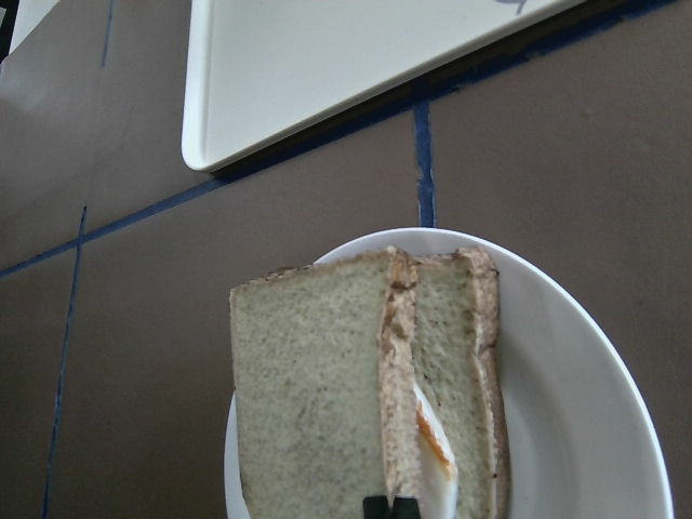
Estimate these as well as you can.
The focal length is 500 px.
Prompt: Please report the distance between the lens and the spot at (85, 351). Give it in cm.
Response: 45.9

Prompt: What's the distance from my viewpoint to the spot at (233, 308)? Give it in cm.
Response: 19.2

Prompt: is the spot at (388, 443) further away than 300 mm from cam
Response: no

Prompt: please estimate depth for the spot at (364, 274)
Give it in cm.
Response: 16.0

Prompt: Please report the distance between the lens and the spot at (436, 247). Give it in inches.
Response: 8.3

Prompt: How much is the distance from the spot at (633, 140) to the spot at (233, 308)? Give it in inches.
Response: 6.9

